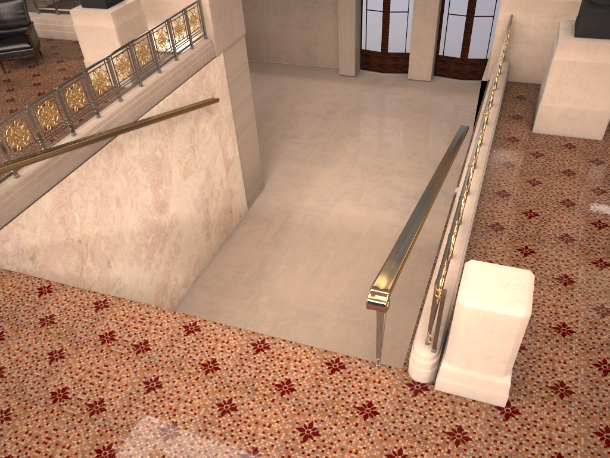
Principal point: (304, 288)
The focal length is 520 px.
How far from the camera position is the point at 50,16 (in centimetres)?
891

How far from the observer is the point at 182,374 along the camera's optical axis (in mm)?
3635

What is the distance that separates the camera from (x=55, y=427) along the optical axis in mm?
3385

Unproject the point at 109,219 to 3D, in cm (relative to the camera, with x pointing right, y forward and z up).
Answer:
(-240, 643, 86)

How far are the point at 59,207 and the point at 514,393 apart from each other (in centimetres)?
484

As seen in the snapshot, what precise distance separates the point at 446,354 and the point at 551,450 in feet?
2.64

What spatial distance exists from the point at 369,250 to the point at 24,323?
6.09 meters

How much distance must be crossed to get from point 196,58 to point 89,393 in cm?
564

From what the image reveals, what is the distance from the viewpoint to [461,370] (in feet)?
10.6

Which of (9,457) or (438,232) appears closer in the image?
(9,457)

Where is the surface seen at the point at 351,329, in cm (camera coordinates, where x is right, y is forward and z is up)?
(70, 782, -60)

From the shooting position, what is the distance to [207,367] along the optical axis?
145 inches

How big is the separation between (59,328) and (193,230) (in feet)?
14.9

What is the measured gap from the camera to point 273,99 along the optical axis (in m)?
13.7

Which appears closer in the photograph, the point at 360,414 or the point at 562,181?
the point at 360,414

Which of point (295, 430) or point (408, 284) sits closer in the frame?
point (295, 430)

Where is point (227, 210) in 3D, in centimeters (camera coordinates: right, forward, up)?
(-138, 933, 139)

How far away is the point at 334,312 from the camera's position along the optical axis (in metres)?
8.08

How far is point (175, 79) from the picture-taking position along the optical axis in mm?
7147

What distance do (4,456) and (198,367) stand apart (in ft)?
4.24

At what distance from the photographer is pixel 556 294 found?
13.1ft

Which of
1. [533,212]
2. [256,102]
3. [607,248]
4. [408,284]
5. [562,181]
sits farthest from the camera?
[256,102]

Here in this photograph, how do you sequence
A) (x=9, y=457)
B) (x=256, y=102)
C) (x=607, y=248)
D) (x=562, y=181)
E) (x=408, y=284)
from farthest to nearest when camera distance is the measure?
(x=256, y=102) > (x=408, y=284) > (x=562, y=181) > (x=607, y=248) > (x=9, y=457)
